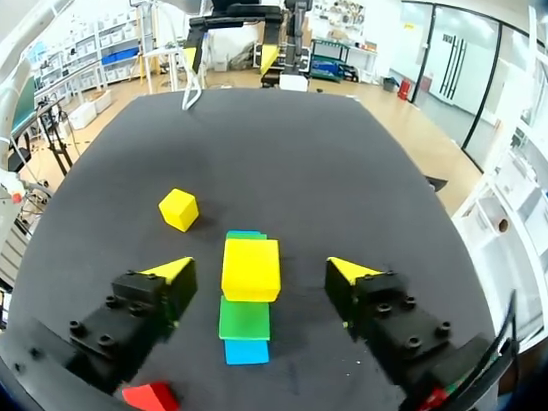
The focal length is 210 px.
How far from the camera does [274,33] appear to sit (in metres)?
0.206

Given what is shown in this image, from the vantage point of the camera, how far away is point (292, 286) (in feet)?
0.628

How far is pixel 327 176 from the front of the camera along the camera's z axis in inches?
11.77

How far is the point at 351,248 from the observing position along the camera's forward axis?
22.3cm

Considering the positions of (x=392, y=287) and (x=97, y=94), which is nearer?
(x=392, y=287)

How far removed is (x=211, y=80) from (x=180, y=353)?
3.570 meters

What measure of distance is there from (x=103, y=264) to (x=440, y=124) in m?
4.276

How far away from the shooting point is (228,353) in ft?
0.399

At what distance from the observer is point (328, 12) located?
258.1 cm

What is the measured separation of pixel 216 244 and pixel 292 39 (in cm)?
233.1

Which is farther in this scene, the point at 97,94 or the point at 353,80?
the point at 353,80

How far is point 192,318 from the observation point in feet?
0.524

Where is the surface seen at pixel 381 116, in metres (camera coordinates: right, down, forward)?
(1.460, -1.161, 2.395)

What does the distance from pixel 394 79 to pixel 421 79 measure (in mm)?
621

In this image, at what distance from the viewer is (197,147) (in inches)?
12.63

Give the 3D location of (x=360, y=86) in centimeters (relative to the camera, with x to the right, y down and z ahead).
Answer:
(165.6, -219.7, 327.8)

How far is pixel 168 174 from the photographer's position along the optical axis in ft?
0.899

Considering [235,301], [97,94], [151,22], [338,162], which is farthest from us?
[151,22]

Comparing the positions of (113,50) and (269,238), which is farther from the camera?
(113,50)

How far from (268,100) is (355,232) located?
38.8 centimetres

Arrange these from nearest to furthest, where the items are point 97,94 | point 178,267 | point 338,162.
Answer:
point 178,267, point 338,162, point 97,94

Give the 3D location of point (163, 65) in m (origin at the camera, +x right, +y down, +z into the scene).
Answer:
(-1.987, -2.466, 2.785)

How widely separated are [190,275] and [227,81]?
338.7 cm
